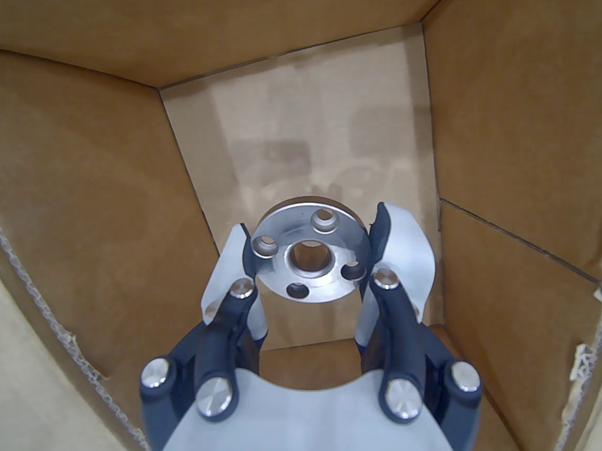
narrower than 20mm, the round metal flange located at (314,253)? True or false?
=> false
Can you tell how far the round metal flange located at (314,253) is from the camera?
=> Estimated at 115mm.
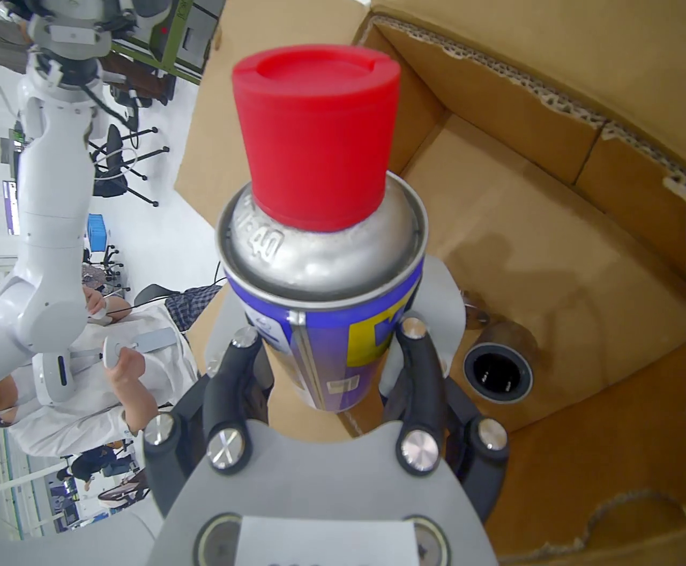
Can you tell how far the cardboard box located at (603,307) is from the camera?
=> Estimated at 200mm.
